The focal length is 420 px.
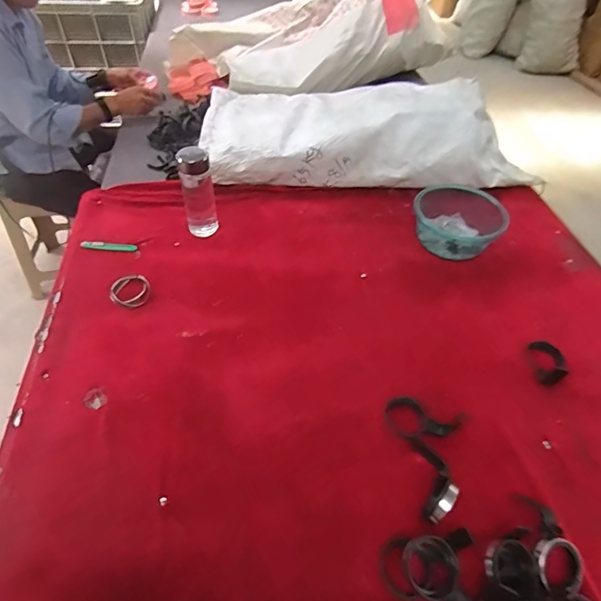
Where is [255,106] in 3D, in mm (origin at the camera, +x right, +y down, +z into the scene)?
(-124, -529, 1138)

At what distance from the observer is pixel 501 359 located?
0.748 meters

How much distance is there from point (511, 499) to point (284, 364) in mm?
395

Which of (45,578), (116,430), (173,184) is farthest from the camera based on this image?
(173,184)

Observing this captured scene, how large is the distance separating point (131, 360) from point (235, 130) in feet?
2.046

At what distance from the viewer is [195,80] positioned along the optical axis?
1.381 metres

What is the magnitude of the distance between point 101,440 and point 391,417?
0.458 m

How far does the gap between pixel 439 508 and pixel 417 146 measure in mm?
806

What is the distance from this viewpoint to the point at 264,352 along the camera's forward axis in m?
0.742

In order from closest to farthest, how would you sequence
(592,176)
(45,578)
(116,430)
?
(45,578)
(116,430)
(592,176)

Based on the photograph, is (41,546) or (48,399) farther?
(48,399)

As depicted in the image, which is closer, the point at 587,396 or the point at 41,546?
the point at 41,546

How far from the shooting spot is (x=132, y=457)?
24.70 inches

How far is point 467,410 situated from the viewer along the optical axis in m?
0.693

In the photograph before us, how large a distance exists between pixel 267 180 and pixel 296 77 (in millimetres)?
487

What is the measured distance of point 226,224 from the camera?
954 mm

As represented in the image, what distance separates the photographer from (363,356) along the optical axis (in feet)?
2.440

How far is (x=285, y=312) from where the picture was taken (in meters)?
0.798

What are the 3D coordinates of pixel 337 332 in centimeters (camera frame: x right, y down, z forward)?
(6.9, 6.0, 77.1)

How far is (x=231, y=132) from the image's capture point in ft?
3.352

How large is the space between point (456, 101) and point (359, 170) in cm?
31.5

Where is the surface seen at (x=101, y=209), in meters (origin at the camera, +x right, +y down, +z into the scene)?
(-0.457, -0.209, 0.957)

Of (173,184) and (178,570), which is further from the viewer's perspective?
(173,184)
